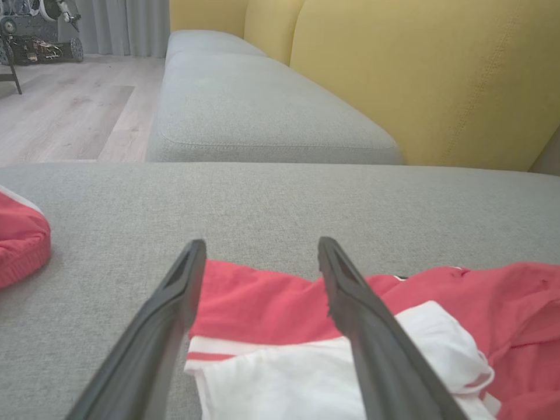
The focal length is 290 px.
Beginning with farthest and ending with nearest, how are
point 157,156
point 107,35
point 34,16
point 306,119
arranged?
point 107,35
point 34,16
point 306,119
point 157,156

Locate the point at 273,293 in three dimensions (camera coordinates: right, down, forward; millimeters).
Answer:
(-4, 52, 176)

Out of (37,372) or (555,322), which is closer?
(37,372)

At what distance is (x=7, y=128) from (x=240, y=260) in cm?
160.3

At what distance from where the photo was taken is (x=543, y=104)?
60.5 cm

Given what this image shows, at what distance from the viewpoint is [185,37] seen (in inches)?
72.91

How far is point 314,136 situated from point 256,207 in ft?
1.170

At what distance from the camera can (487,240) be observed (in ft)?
0.962

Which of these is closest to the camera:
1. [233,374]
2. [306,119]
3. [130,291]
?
[233,374]

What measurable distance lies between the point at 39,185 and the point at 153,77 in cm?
243.9

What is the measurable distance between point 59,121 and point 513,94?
68.83 inches

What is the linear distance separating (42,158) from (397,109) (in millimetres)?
1244

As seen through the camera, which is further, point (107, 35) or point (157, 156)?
point (107, 35)

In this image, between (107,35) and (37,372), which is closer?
(37,372)

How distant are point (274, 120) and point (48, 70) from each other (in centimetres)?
257.7

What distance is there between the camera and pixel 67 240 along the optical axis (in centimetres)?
21.8

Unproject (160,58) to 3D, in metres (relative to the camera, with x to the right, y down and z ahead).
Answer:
(-1.313, -1.664, 3.078)

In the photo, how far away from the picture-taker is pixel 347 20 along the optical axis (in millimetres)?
972

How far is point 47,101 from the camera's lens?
1.551 m

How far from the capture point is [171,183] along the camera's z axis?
0.318 meters

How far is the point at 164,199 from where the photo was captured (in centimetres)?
28.4

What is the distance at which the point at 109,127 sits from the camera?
4.440 ft

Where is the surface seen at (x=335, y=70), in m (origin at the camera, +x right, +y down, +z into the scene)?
(0.194, -0.493, 1.041)
